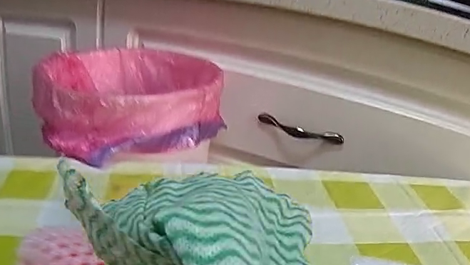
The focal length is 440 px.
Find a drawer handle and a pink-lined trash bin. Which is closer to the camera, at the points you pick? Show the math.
Drawer handle: pixel (267, 119), depth ≈ 63.8 cm
Pink-lined trash bin: pixel (116, 103), depth ≈ 44.8 cm
Compare the depths: 44.8 < 63.8
Closer to the camera: pink-lined trash bin
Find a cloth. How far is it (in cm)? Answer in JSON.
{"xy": [203, 236], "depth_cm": 11.3}
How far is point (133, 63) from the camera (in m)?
0.646
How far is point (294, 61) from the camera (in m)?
0.595
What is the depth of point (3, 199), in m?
0.380
